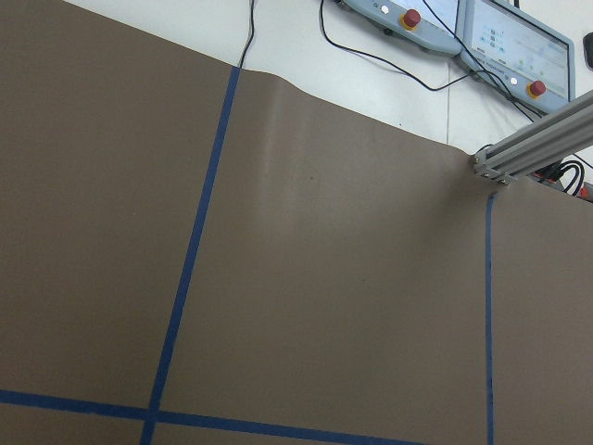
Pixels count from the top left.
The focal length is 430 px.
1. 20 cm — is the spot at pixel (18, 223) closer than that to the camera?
no
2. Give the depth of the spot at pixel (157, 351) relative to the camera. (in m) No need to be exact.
0.41 m
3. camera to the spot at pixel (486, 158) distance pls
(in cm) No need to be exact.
62 cm
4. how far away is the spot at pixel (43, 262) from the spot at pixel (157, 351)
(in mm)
134 mm
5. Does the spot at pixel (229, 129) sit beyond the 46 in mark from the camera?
no
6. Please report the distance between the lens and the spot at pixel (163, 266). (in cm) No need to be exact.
43 cm
